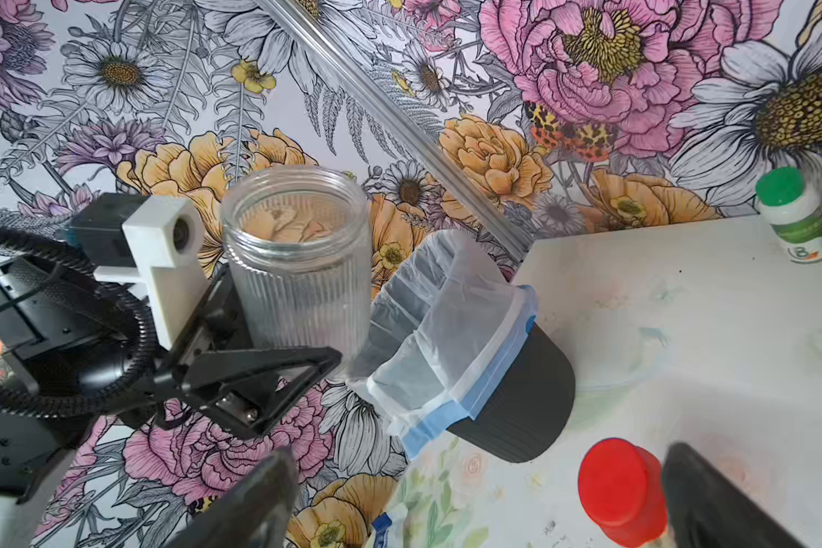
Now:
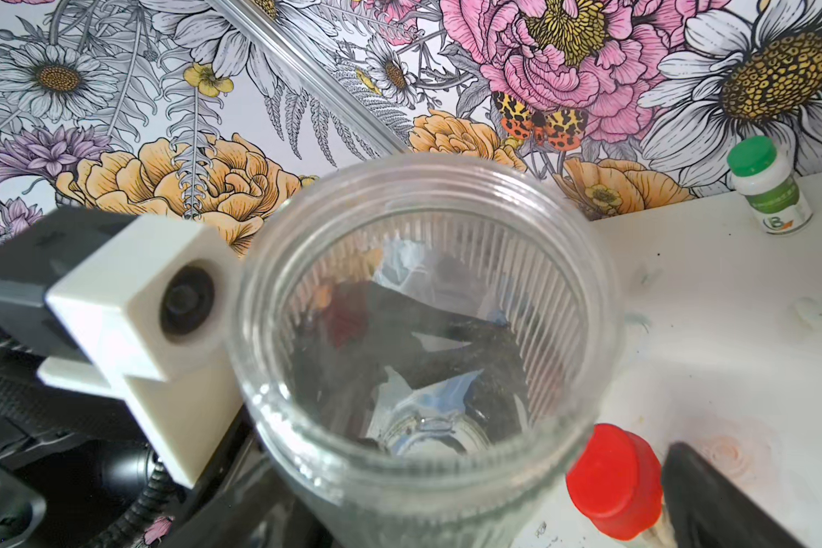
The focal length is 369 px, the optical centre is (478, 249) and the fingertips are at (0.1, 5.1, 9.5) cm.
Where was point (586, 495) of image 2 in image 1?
[597, 504]
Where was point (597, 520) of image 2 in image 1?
[606, 528]
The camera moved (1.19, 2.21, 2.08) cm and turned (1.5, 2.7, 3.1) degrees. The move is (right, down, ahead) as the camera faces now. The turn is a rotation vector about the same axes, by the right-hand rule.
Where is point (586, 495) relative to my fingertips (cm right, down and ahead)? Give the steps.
Match in image 1: (597, 504)
Lens distortion: small, but non-square pixels can throw off triangulation
Estimated depth: about 27.7 cm
Right of the camera: about 8.1 cm
Down from the camera: about 17.2 cm
Offset = (right, down, depth) - fingertips = (8.1, 17.2, 27.7) - (0.1, 5.1, 9.5) = (8.0, 12.1, 18.2) cm
Between the fingers? no
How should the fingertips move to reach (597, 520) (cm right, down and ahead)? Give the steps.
Match in image 1: (606, 528)
Lens distortion: small, but non-square pixels can throw off triangulation
Estimated depth: about 26.5 cm
Right of the camera: about 8.6 cm
Down from the camera: about 18.1 cm
Offset = (right, down, depth) - fingertips = (8.6, 18.1, 26.5) - (0.1, 5.1, 9.5) = (8.5, 13.0, 17.0) cm
Between the fingers? no
